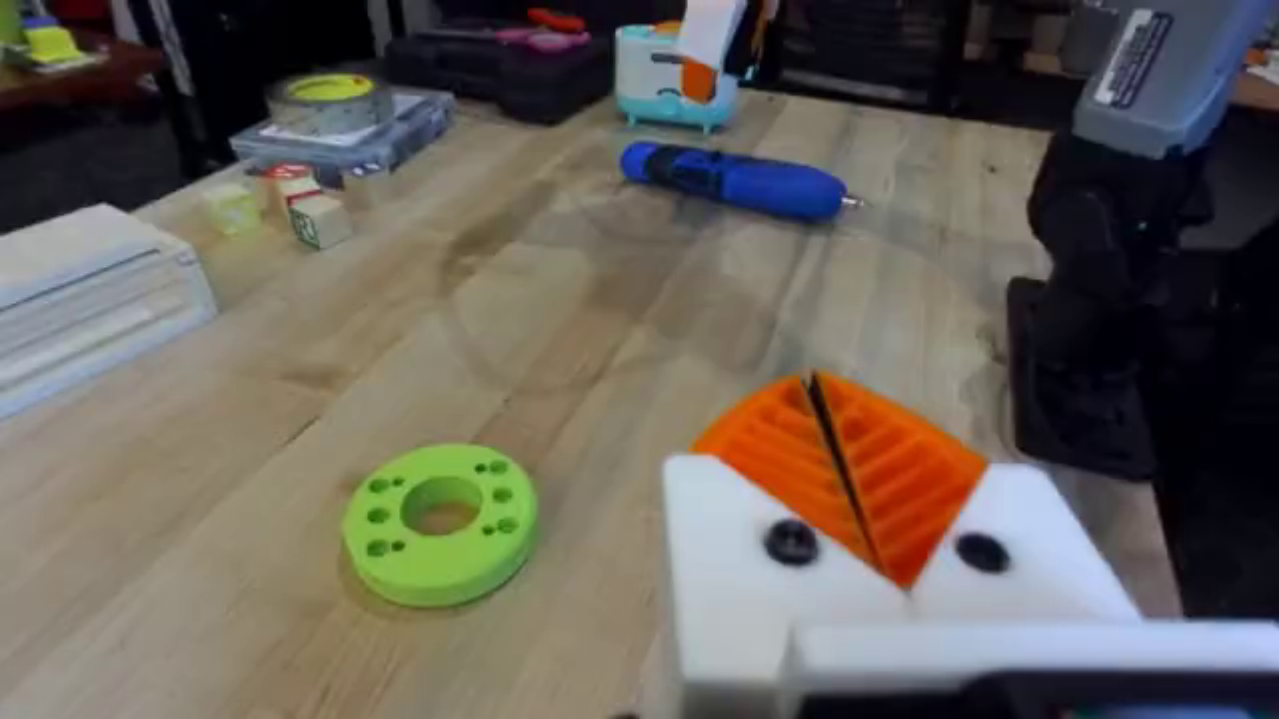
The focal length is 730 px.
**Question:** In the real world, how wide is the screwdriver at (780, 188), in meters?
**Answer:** I'd say 0.043 meters.

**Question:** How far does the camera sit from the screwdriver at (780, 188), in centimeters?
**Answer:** It's about 61.7 centimeters away.

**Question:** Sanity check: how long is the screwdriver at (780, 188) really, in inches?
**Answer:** Around 8.8 inches, longest side.

